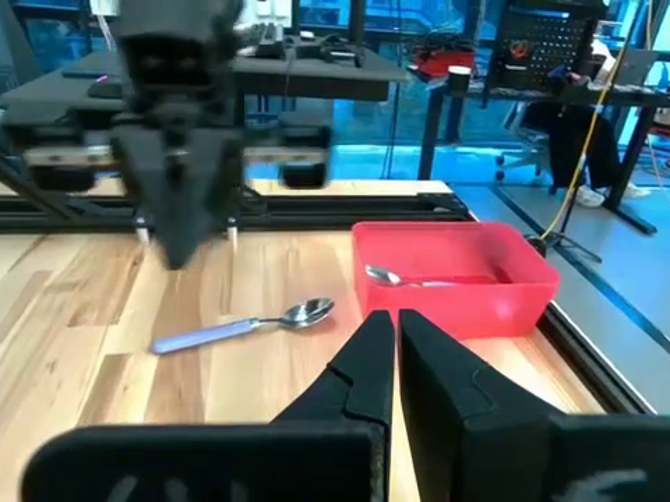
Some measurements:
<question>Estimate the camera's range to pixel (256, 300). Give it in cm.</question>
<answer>Close to 46.7 centimetres.</answer>
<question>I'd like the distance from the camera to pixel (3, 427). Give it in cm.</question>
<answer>The depth is 32.2 centimetres.</answer>
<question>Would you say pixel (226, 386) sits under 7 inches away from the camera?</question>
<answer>No.</answer>
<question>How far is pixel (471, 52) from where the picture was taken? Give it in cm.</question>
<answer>About 238.9 centimetres from the camera.</answer>
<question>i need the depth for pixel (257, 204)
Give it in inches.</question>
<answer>It's about 24.5 inches away.</answer>
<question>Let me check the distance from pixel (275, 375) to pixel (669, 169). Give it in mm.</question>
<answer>roughly 4209 millimetres</answer>
